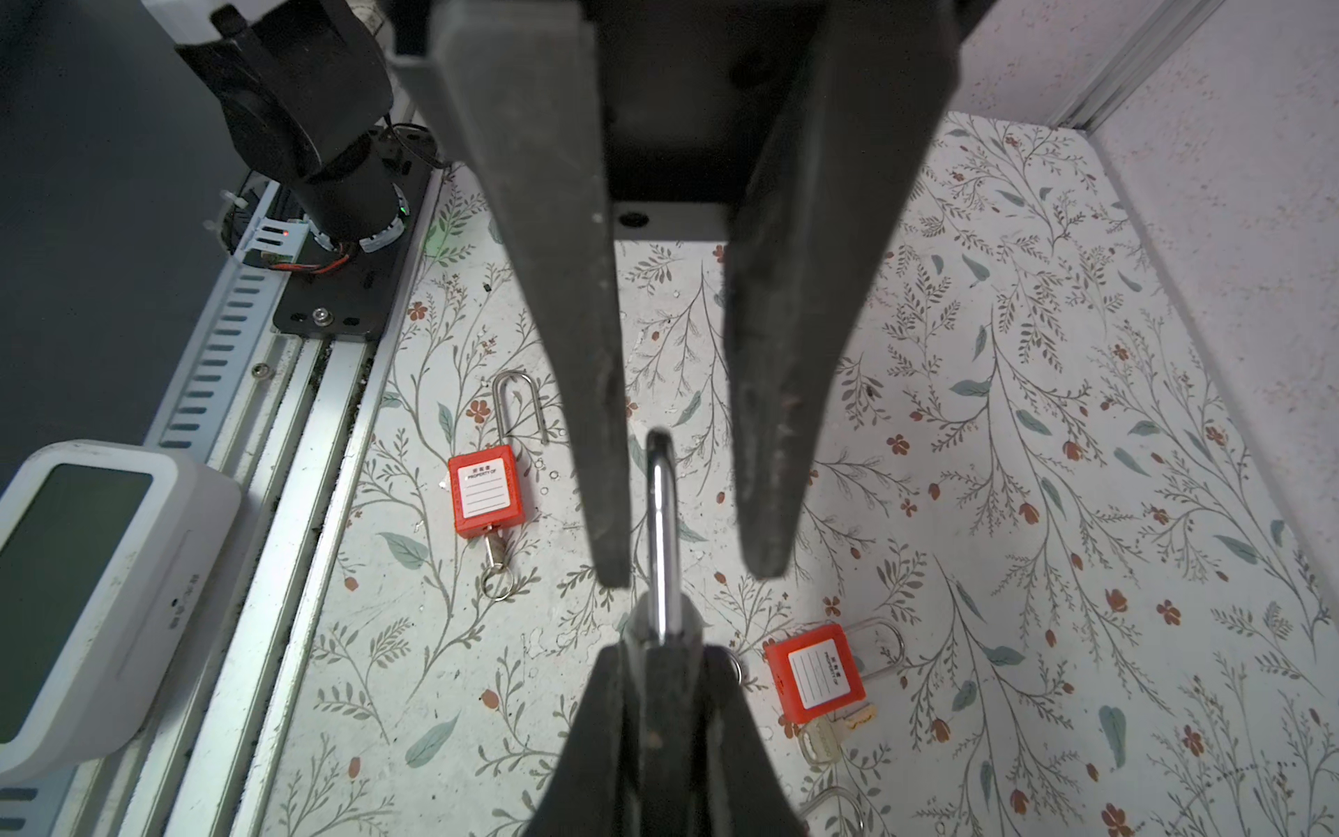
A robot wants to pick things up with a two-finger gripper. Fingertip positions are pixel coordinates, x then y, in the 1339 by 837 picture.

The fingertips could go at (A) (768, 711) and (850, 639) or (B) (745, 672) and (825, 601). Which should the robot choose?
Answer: A

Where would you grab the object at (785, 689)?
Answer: [[757, 690], [856, 652]]

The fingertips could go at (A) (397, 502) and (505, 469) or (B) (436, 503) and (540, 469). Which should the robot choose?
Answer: B

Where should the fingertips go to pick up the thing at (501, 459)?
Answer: [[442, 527], [540, 500]]

